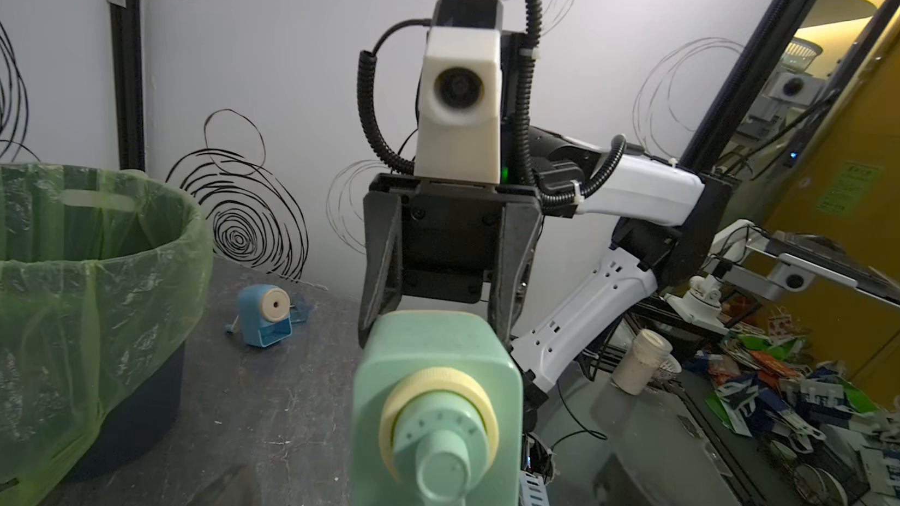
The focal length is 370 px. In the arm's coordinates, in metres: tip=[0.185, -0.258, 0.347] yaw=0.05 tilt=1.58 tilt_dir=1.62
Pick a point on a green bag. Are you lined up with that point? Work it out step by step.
Green bag: pixel (21, 281)
Spot straight below the gripper: (429, 478)
Offset right in the picture ≈ -0.254 m
Offset up in the picture ≈ 0.153 m
Picture right, in the arm's axes = (cos(yaw), sin(yaw)) = (cos(0.05), sin(0.05)) = (0.999, 0.050)
Picture up, in the arm's axes = (-sin(yaw), cos(yaw)) = (-0.050, 0.999)
Move = offset right * picture right + offset up * picture up = -0.254 * (0.999, 0.050) + 0.153 * (-0.050, 0.999) = (-0.261, 0.140) m
Goal = tip + move = (0.185, -0.258) + (-0.261, 0.140) = (-0.076, -0.118) m
Distance to move = sqrt((-0.261)^2 + 0.140^2) = 0.296 m
Lined up (within 0.02 m)? 0.296 >= 0.02, so no
